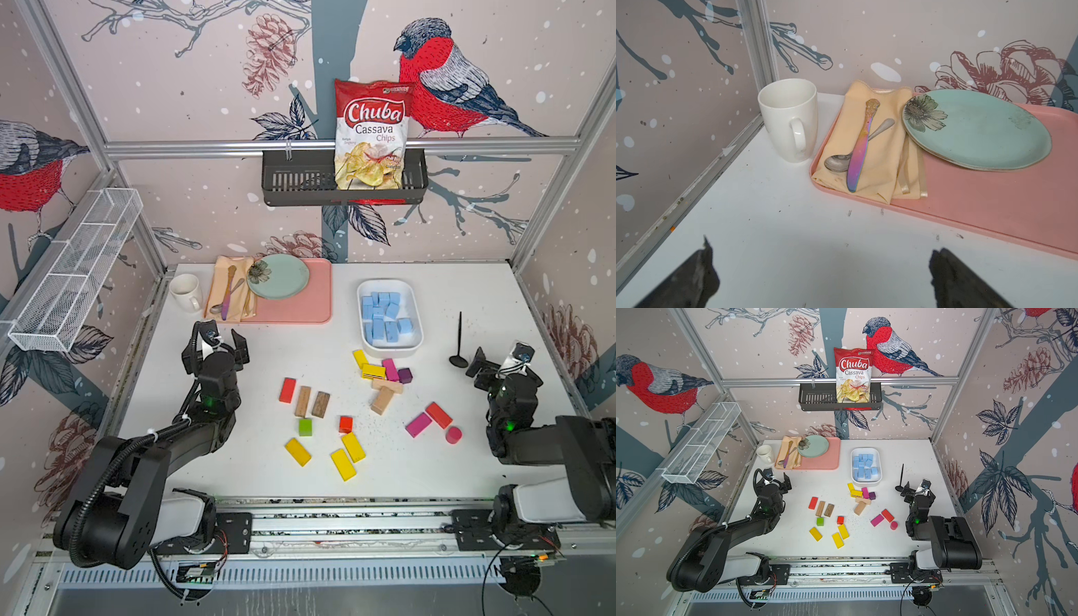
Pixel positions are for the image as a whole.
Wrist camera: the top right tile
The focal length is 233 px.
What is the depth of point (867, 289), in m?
0.222
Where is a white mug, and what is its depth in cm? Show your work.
Position in the image: (789, 118)
Endpoints: (764, 121), (817, 119)
Span in the image = sqrt((817 - 764)**2 + (121 - 119)**2) = 53 px
Actual span ~ 7.2 cm
Distance = focal length * actual span / span in the image = 233 * 7.2 / 53 = 31.7 cm
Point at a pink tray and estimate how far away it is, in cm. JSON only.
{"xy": [1027, 212], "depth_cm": 26.5}
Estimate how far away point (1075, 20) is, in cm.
34.7
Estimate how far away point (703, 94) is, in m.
0.411
